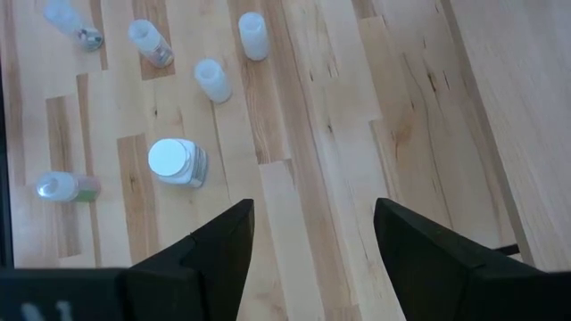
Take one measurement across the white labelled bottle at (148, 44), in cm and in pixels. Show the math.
Actual size ≈ 3.1 cm
Edge pixels: (140, 51), (161, 35)
Apparent size = √((161 - 140)² + (51 - 35)²) = 26 px
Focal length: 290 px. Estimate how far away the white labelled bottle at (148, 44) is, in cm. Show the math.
Distance = focal length × actual size / apparent size = 290 × 3.1 / 26 = 34.6 cm
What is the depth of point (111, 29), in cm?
40.4
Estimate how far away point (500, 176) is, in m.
0.237
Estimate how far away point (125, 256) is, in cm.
35.6
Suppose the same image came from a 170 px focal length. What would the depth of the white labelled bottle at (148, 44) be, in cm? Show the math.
Distance = focal length × actual size / apparent size = 170 × 3.1 / 26 = 20.3 cm
